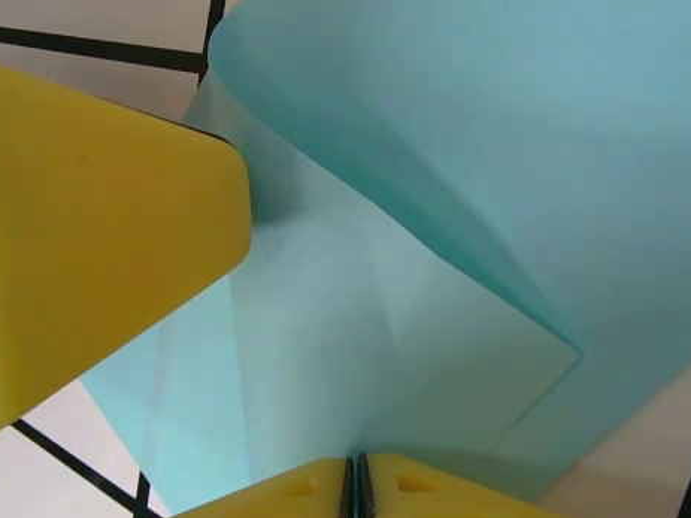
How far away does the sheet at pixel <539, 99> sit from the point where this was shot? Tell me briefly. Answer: From where the picture was taken, the sheet at pixel <539, 99> is about 85 mm away.
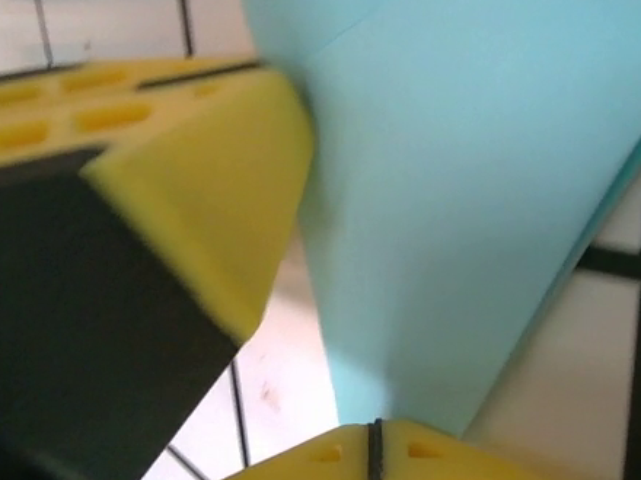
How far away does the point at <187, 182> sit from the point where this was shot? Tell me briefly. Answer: From where the picture was taken, the point at <187, 182> is about 74 mm away.
